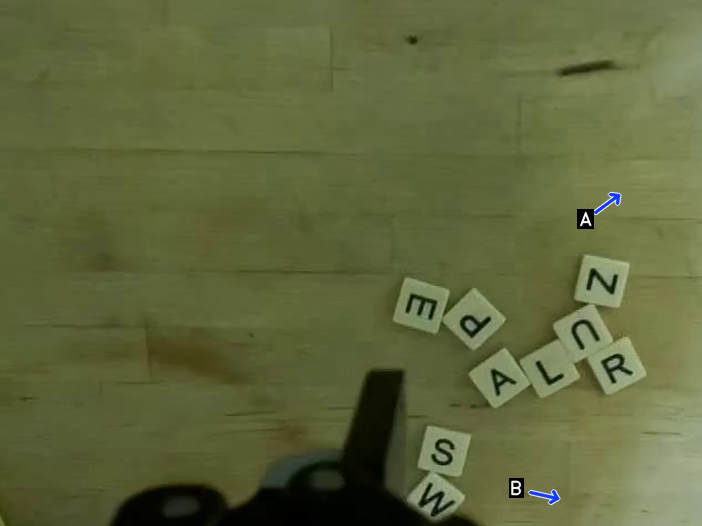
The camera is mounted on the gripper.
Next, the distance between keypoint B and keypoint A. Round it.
13 cm
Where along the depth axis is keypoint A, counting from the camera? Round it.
31 cm
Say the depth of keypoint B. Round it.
33 cm
